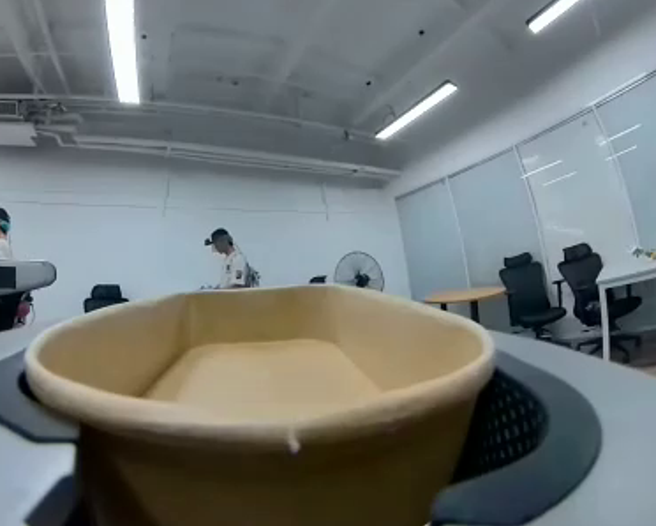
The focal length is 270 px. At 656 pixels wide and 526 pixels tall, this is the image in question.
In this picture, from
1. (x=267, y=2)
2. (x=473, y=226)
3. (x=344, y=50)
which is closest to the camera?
(x=267, y=2)

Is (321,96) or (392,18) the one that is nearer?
(392,18)

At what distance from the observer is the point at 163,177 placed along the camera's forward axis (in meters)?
2.974

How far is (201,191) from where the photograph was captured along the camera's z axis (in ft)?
10.669

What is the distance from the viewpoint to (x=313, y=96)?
11.756 ft

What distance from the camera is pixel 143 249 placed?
277.8cm

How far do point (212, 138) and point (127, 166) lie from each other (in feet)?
4.369

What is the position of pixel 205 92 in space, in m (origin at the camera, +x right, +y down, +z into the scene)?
(-1.689, -2.394, 2.990)

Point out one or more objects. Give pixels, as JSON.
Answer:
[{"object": "tan wall", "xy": [260, 410]}]

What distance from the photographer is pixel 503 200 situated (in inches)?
134.43

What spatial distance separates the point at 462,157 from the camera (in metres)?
3.803

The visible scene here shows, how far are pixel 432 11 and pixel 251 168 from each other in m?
3.246

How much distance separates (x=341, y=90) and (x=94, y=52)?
11.314 feet

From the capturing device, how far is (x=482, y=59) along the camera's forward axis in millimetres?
2952

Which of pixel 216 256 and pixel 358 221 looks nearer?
pixel 216 256

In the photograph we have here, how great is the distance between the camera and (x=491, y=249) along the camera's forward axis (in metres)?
3.646

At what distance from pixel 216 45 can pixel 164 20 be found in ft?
2.303

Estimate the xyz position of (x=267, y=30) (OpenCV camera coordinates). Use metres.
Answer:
(-0.584, -2.596, 2.233)
